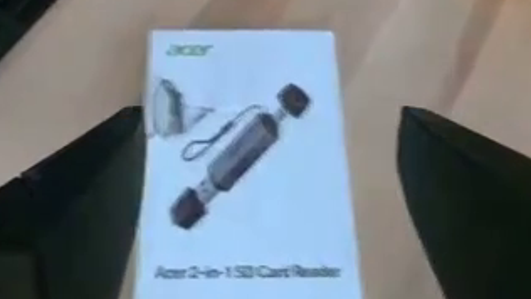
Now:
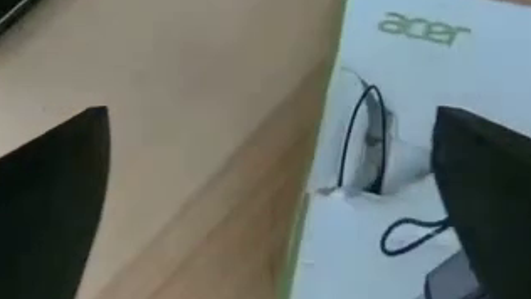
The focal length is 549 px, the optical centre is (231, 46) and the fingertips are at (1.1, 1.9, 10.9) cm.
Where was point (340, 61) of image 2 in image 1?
[151, 74]
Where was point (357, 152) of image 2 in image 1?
[165, 115]
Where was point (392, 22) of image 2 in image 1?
[173, 50]
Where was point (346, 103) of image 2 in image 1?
[156, 93]
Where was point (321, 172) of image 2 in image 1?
[148, 128]
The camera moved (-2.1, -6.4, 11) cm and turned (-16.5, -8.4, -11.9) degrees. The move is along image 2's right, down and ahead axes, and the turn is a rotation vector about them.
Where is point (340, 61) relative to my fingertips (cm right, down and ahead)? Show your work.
Same point in image 1: (151, 74)
Lens distortion: small
Corrected for the turn = (151, 74) rotated by (16.5, 8.4, 11.9) degrees = (243, -94)
Shift in y = -94 - 61 = -155 px
Pixels from centre = -94 - 46 = -140 px
Depth = (focal length · move down - pixels from centre · move ahead) / shift = (549 · (-6.4) - (-140) · 11) / (-155) = (-3513.6 - (-1540)) / (-155) = -1973.6 / (-155) = 12.7 cm
Right of the camera = (x - centre x) · depth / focal length = (340 - 231) · 12.7 / 549 = 2.5 cm
Down from the camera = (y - centre y) · depth / focal length = (61 - 46) · 12.7 / 549 = 0.3 cm
Offset = (right, down, depth) - fingertips = (2.5, 0.3, 12.7) - (1.1, 1.9, 10.9) = (1.4, -1.6, 1.8) cm
If I closed now, would that point be between the fingertips? no
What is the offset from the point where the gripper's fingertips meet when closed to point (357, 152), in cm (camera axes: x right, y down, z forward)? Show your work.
Same point in image 1: (165, 115)
Lens distortion: small
Corrected for the turn = (165, 115) rotated by (16.5, 8.4, 11.9) degrees = (249, -50)
Shift in y = -50 - 152 = -202 px
Pixels from centre = -50 - 46 = -96 px
Depth = (focal length · move down - pixels from centre · move ahead) / shift = (549 · (-6.4) - (-96) · 11) / (-202) = (-3513.6 - (-1056)) / (-202) = -2457.6 / (-202) = 12.2 cm
Right of the camera = (x - centre x) · depth / focal length = (357 - 231) · 12.2 / 549 = 2.8 cm
Down from the camera = (y - centre y) · depth / focal length = (152 - 46) · 12.2 / 549 = 2.4 cm
Offset = (right, down, depth) - fingertips = (2.8, 2.4, 12.2) - (1.1, 1.9, 10.9) = (1.7, 0.5, 1.3) cm
If I closed now, would that point be between the fingertips? maybe
